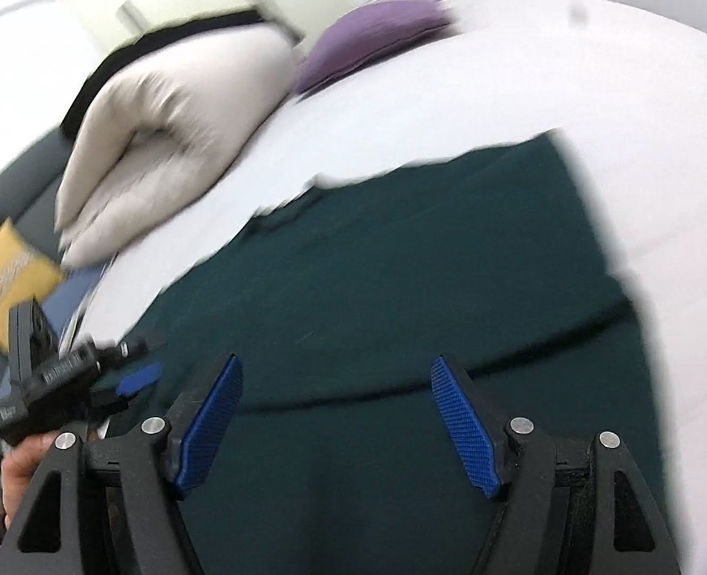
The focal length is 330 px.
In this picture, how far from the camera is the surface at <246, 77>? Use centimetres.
It's roughly 68.4 centimetres from the lens.

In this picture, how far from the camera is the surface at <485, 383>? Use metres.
Roughly 0.141 metres.

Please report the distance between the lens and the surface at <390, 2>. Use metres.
Roughly 0.532 metres.

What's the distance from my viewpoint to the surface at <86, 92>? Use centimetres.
Roughly 61.6 centimetres from the viewpoint.

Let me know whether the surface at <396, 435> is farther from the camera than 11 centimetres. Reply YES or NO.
YES

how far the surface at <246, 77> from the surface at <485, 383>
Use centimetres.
Approximately 85.5 centimetres.

